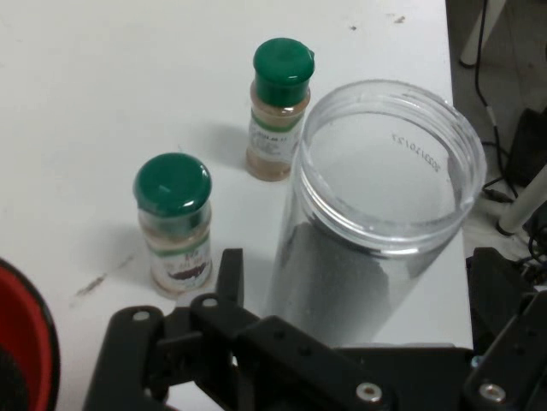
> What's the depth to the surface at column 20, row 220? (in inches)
14
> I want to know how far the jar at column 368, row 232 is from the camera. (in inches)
6
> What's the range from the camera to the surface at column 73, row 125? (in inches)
15
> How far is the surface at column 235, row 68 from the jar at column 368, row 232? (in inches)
12
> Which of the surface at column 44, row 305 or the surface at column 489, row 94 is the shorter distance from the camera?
surface at column 44, row 305
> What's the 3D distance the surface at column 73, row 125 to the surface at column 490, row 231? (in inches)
33
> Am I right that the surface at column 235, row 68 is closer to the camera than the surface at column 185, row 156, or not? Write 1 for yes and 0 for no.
0
